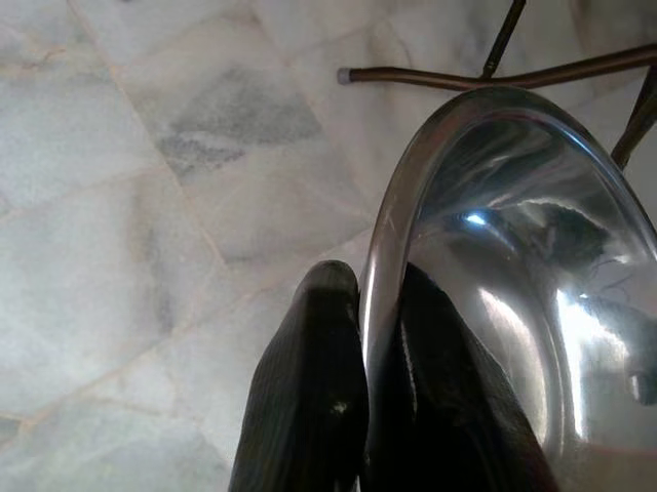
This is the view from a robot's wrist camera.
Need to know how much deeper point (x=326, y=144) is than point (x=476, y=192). Around 56.0 cm
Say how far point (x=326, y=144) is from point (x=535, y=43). Around 48.3 cm
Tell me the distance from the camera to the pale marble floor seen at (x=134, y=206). Around 64.8 cm
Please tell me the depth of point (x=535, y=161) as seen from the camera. Around 15.2 cm
